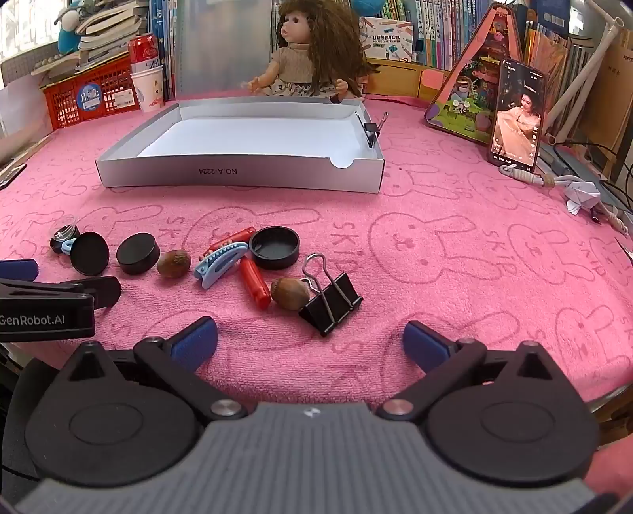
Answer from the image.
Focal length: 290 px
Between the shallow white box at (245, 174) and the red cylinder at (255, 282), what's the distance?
About 5.0 in
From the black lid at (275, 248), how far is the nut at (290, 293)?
About 1.9 in
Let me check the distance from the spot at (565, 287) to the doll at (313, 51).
About 20.3 in
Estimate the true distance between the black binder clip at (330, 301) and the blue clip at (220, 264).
About 2.9 in
